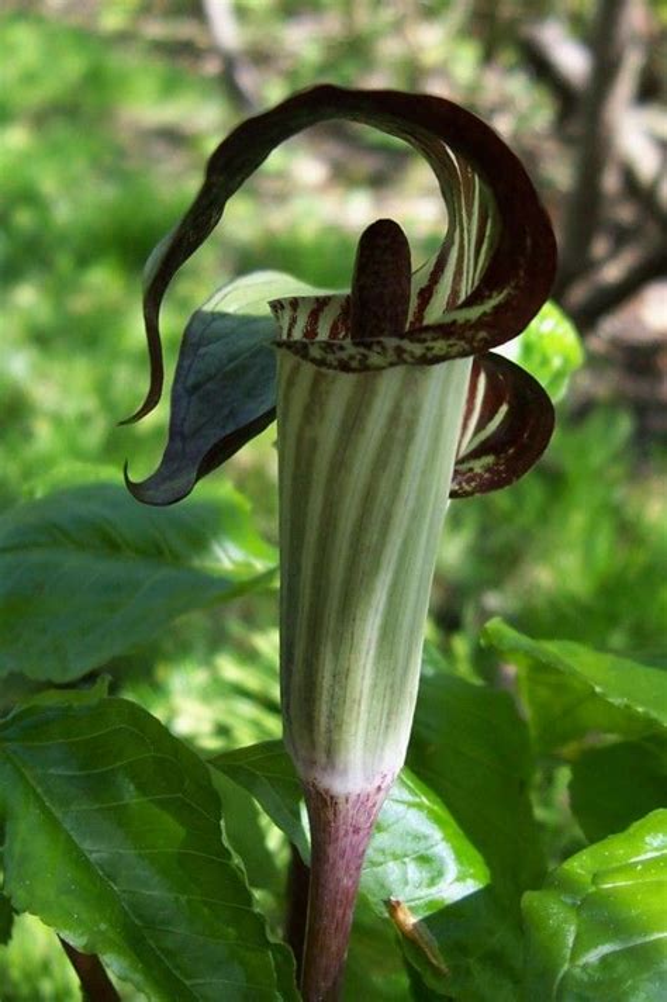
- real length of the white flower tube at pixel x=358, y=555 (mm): 53
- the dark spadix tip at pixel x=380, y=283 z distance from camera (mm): 254
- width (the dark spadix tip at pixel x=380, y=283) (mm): 8
